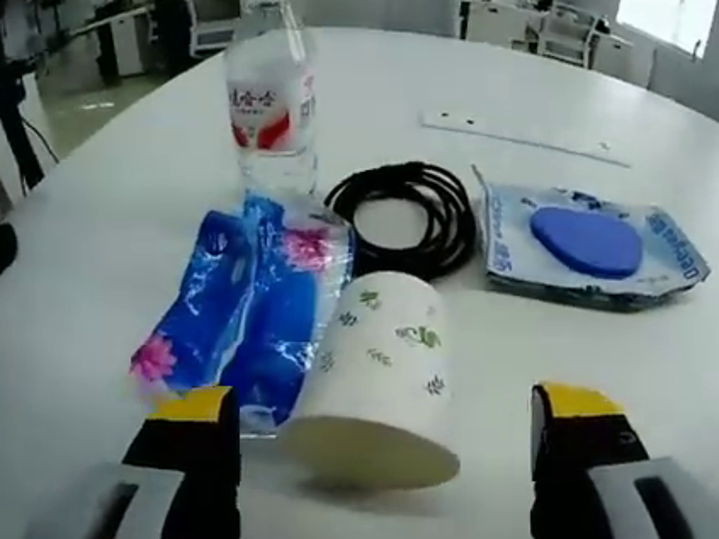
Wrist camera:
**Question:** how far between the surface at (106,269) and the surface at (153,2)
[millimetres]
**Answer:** 3409

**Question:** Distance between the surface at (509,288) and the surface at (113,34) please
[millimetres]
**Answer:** 4363

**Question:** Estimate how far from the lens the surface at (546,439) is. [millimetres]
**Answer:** 77

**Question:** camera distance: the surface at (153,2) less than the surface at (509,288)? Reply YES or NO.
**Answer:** NO.

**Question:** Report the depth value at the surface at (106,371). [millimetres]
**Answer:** 171

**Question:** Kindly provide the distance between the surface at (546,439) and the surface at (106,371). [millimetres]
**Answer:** 222

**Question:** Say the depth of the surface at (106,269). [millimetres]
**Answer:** 224

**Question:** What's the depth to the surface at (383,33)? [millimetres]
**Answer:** 770

